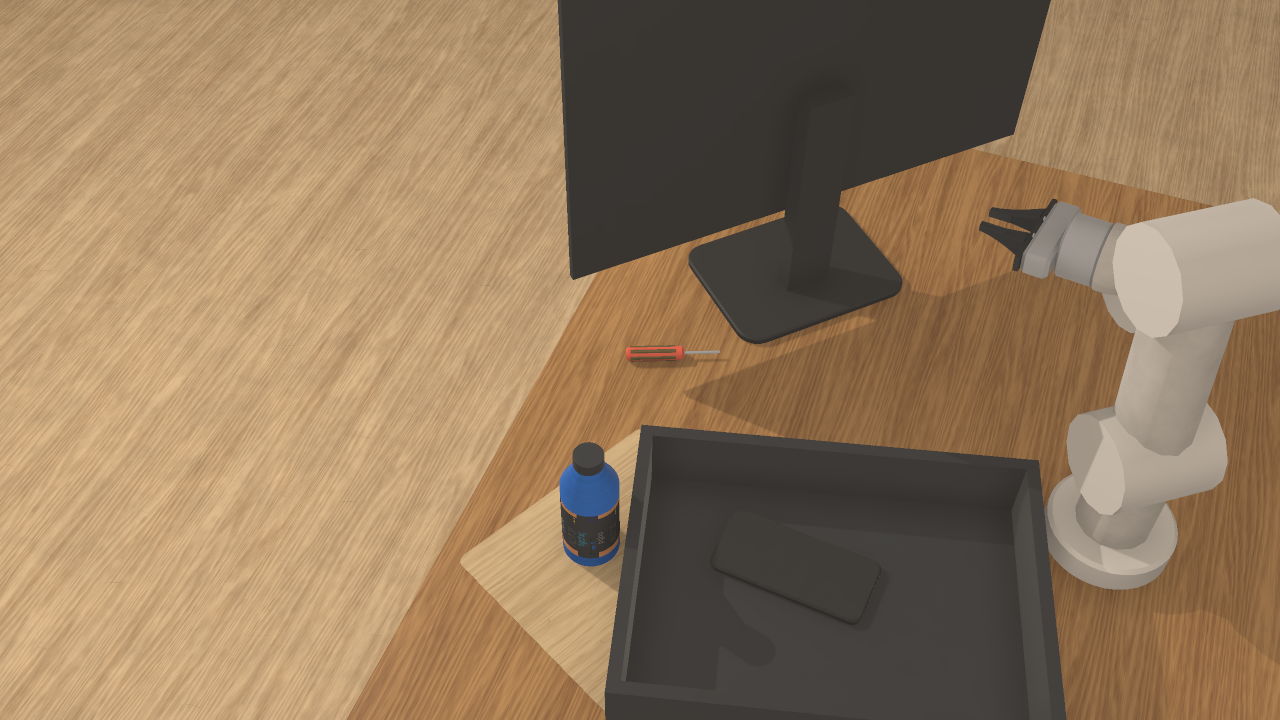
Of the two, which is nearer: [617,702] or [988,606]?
[617,702]

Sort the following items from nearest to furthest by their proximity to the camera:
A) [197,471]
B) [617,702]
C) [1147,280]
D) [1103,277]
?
[1147,280]
[617,702]
[1103,277]
[197,471]

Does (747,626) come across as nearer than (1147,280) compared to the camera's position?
No

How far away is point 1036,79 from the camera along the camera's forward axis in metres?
3.159

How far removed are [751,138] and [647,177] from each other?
0.399ft

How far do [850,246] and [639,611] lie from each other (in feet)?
1.857

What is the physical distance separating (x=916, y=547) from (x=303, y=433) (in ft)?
4.626

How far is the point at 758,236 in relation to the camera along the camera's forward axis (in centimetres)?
165.3

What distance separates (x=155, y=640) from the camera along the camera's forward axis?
2176mm

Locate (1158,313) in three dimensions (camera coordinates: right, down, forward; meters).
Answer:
(0.426, -0.038, 1.107)

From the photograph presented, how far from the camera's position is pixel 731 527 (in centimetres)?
137.0

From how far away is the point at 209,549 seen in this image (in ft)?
7.515

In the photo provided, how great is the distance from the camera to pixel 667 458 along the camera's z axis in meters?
1.392

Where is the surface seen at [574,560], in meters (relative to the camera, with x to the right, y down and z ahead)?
(-0.066, 0.201, 1.353)

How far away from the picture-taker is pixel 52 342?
102.21 inches

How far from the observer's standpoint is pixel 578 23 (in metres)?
1.213

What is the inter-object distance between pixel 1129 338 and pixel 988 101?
319 mm
